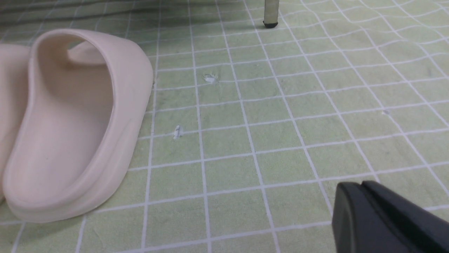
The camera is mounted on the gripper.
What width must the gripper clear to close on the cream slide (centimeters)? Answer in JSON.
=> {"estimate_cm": 10.0}
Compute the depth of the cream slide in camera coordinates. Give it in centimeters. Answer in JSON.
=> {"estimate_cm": 31.3}
